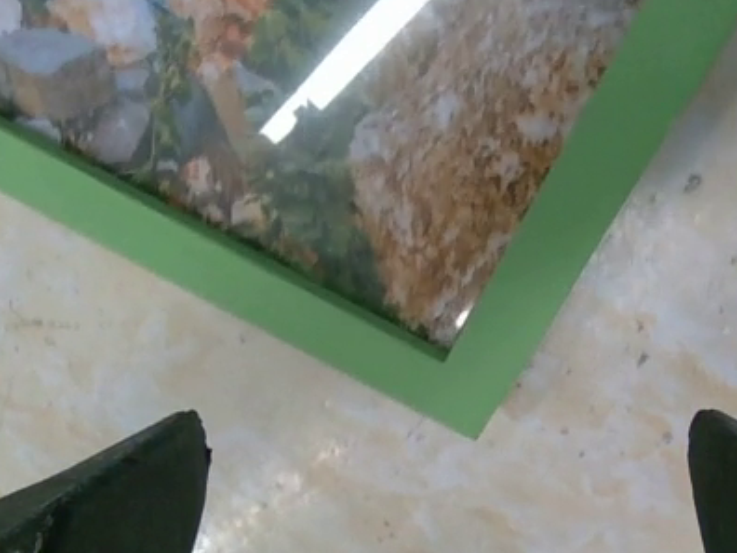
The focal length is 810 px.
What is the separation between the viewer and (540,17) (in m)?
0.21

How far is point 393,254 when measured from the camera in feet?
0.80

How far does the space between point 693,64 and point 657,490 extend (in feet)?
0.46

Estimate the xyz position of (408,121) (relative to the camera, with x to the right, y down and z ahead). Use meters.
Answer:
(0.012, -0.043, 0.228)

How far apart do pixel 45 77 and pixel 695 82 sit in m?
0.18

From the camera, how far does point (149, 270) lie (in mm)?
264

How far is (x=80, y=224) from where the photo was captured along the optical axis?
0.858 ft

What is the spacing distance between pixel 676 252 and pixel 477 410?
7.6 centimetres

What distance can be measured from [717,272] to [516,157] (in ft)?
0.21

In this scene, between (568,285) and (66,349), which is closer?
(568,285)

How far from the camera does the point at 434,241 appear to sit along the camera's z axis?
238 millimetres

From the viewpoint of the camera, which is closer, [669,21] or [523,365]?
[669,21]

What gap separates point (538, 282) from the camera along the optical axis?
224 millimetres

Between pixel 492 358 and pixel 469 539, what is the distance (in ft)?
0.28

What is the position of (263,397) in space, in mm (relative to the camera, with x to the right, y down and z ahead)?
(-36, 43, 288)

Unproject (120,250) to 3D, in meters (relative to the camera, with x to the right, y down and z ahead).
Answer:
(-0.076, -0.008, 0.263)

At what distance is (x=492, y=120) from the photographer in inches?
8.67

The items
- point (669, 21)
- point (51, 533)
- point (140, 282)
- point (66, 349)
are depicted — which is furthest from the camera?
point (66, 349)

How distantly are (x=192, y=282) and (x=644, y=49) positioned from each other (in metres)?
0.15

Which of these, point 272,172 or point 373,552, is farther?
point 373,552

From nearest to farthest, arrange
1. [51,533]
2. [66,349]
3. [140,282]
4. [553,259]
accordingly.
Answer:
[51,533] → [553,259] → [140,282] → [66,349]

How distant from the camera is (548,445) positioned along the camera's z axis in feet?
0.85

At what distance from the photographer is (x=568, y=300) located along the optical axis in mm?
236
